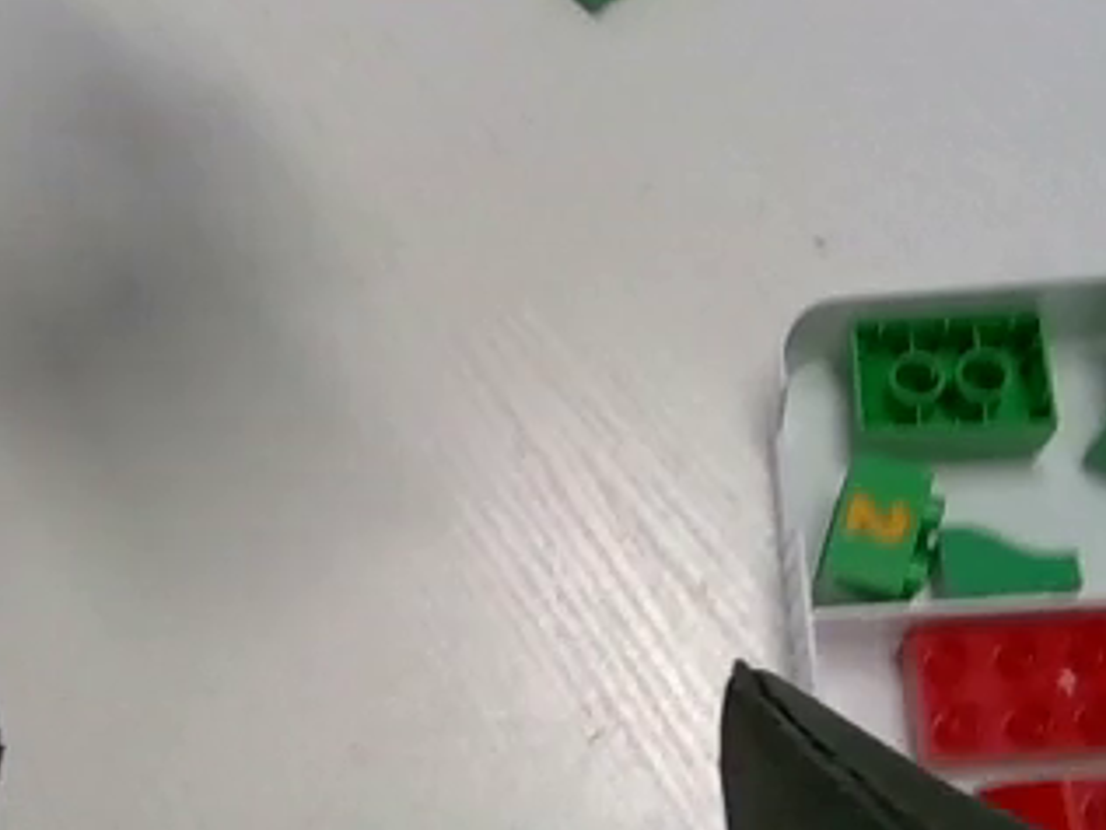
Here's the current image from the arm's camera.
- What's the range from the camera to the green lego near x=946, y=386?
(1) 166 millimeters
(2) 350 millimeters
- (2)
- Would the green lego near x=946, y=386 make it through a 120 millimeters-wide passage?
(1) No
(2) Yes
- (2)
